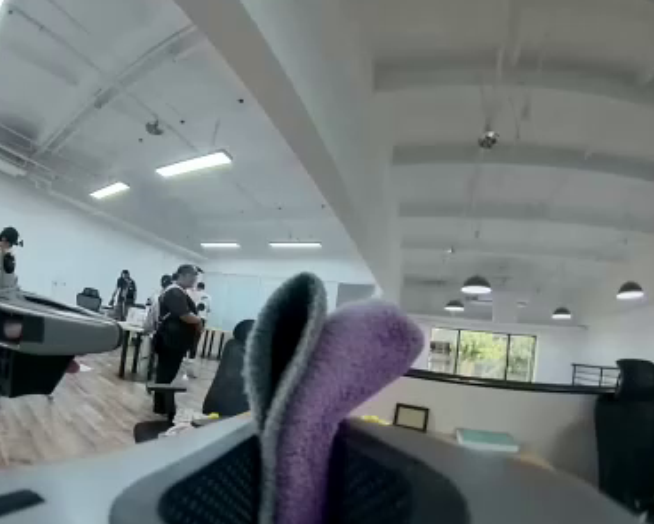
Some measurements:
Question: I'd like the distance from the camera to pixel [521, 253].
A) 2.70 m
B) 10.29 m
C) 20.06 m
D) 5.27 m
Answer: D) 5.27 m

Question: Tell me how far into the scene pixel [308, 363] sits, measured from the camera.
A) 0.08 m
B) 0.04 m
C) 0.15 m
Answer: A) 0.08 m

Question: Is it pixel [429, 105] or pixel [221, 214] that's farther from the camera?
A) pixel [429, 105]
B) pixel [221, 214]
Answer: B) pixel [221, 214]

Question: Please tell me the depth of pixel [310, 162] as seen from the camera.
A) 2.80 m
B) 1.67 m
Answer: B) 1.67 m

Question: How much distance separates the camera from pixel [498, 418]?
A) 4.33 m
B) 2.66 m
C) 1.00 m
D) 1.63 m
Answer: C) 1.00 m

